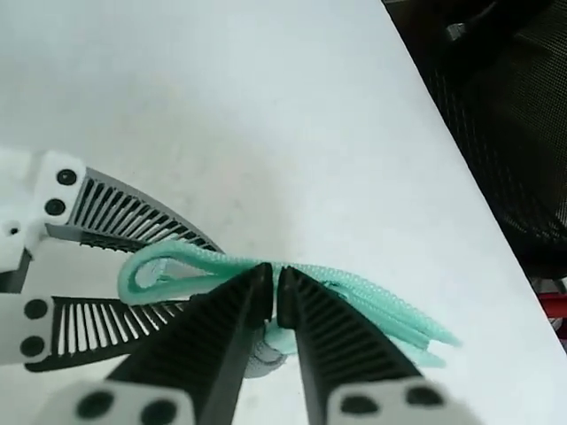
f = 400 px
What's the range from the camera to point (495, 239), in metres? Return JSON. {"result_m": 0.452}
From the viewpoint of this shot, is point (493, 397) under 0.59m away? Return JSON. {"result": true}
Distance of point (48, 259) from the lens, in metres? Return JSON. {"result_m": 0.283}
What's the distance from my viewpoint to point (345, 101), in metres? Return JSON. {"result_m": 0.408}
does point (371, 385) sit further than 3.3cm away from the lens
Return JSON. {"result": true}
